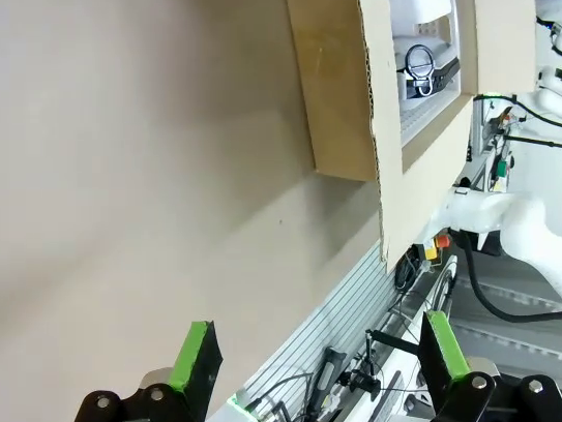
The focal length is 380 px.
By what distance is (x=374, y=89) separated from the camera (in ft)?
0.89

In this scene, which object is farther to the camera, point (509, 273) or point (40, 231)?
point (509, 273)

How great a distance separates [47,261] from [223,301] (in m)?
0.18

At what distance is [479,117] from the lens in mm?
1680

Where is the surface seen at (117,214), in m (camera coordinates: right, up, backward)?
(-0.117, -0.003, -0.251)

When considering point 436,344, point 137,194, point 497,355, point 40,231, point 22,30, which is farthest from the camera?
point 497,355

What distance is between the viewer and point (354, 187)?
0.50 meters

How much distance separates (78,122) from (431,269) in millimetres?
1251

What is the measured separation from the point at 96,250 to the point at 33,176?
71 mm

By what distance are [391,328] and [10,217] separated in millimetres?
1101

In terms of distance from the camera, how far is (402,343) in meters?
0.75

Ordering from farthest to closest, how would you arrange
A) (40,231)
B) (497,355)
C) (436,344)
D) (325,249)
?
(497,355), (325,249), (40,231), (436,344)

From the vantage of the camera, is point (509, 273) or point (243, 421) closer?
point (243, 421)

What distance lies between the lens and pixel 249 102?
32.5 cm

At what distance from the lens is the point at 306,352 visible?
0.78 meters

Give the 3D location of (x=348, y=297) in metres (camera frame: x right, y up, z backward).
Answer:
(0.163, -0.211, -0.891)

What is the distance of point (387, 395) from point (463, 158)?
782 mm

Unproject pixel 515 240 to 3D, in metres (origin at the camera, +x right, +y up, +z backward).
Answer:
(0.547, -0.069, -0.757)

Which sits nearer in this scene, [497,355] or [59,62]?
[59,62]

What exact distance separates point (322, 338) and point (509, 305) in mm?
2864

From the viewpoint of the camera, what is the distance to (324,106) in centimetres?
36.6

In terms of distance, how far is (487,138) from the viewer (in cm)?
185.1

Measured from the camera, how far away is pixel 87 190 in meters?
0.23
